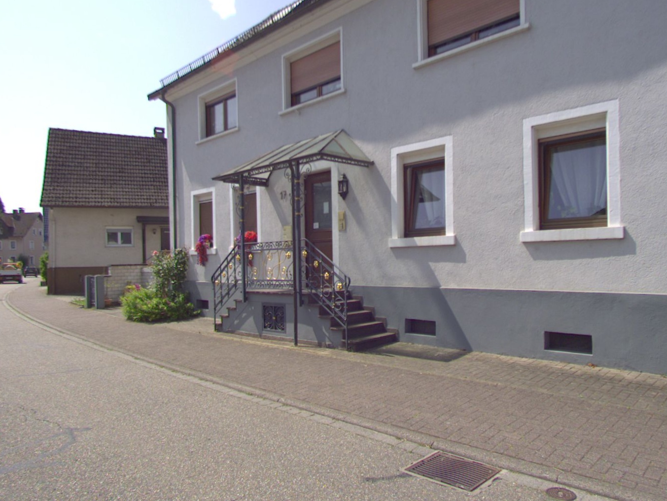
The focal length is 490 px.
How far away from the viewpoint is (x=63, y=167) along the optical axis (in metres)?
27.1

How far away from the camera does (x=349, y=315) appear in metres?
7.71

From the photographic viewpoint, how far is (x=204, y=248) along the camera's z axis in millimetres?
12434

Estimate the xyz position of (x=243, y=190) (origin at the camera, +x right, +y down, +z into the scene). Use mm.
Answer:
(-2084, -1356, 11467)

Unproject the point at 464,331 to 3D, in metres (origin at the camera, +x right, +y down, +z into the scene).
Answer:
(1.95, 1.17, 7.28)

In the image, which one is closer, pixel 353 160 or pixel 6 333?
pixel 353 160

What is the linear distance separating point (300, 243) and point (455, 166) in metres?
3.74

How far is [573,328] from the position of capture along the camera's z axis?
6.18m

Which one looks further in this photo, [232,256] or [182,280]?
[182,280]

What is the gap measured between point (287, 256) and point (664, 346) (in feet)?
17.9

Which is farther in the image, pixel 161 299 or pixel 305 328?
pixel 161 299

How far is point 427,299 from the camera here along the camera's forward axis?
7727mm

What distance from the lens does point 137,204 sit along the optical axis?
26.7m

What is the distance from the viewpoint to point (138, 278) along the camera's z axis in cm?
1849

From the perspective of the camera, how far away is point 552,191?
22.0 ft

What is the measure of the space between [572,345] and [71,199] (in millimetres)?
25548

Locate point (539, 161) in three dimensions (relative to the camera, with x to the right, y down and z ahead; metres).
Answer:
(2.80, -1.18, 6.68)

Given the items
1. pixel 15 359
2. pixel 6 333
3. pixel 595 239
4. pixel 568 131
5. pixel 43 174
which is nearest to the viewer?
pixel 595 239

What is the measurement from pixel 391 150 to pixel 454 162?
1264mm

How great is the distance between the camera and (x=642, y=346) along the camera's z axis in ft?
18.5

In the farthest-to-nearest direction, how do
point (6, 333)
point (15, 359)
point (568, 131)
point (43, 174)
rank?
1. point (43, 174)
2. point (6, 333)
3. point (15, 359)
4. point (568, 131)

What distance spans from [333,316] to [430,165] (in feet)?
9.55

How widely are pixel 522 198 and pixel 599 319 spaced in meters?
1.82
